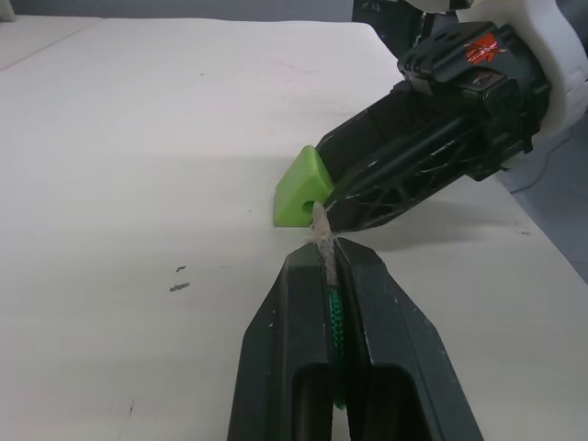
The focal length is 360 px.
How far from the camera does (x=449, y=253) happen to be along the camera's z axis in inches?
6.16

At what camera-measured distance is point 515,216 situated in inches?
7.14

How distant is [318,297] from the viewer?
0.228 feet

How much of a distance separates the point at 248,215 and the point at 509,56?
12.2cm

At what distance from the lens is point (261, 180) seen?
0.200m

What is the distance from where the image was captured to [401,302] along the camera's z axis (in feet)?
0.226

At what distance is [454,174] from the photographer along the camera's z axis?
139 millimetres

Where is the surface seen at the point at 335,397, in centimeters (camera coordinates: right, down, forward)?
(0.8, 3.3, 6.7)

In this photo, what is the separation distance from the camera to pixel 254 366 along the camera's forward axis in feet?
0.203

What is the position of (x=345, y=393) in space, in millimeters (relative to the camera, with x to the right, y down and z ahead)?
(9, 32, 66)

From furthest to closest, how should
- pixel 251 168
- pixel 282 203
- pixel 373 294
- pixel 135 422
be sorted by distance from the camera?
pixel 251 168, pixel 282 203, pixel 135 422, pixel 373 294

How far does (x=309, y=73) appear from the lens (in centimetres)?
35.3

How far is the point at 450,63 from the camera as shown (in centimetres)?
12.9

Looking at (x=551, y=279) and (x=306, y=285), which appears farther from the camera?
(x=551, y=279)

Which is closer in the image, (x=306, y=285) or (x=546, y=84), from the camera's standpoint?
(x=306, y=285)

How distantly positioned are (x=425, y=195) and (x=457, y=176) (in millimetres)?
14

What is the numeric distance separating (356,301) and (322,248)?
28 millimetres

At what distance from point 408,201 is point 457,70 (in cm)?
5.0

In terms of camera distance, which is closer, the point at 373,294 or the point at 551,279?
the point at 373,294

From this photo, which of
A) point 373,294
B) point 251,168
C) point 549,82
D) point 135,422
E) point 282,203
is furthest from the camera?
point 251,168

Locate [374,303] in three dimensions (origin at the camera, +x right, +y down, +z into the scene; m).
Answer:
(0.015, 0.016, 0.067)

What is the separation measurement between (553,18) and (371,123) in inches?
3.05

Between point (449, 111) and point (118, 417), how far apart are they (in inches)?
5.89
